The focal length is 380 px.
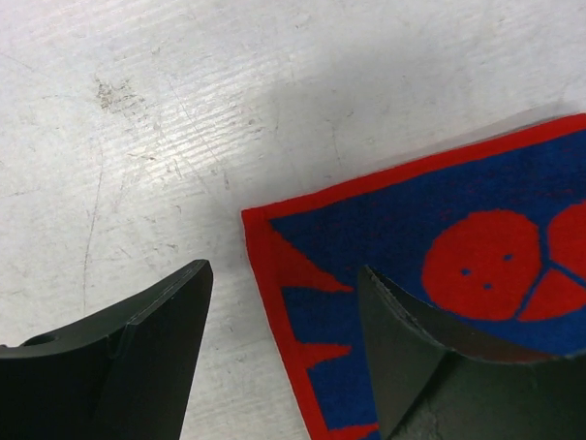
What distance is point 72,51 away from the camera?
0.501ft

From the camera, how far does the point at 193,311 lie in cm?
12.7

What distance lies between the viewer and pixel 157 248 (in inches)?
6.80

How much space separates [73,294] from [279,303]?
97 mm

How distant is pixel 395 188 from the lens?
0.549ft

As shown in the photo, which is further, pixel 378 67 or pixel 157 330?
pixel 378 67

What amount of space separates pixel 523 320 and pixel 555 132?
8.8cm

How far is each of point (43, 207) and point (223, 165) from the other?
82 millimetres

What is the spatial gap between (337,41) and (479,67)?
0.061 m

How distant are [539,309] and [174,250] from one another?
0.175 metres

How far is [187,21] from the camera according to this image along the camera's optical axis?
15.2cm

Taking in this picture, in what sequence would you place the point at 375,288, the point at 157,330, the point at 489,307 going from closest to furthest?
the point at 157,330 → the point at 375,288 → the point at 489,307

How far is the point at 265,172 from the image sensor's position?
16.6cm

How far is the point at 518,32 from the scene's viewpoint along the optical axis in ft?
0.510

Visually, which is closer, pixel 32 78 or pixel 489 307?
pixel 32 78

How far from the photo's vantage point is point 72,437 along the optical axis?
0.064m

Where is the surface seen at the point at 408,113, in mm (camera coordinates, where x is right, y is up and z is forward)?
(49, 45, 162)

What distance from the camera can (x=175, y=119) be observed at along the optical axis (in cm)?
16.0

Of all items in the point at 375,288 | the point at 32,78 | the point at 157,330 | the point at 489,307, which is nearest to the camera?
the point at 157,330

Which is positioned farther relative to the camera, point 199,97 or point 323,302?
point 323,302

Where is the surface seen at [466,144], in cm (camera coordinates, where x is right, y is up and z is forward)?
(7.6, 3.3, 16.6)

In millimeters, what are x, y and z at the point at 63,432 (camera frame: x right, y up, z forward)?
(-38, -35, 61)

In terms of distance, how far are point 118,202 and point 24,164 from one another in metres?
0.042
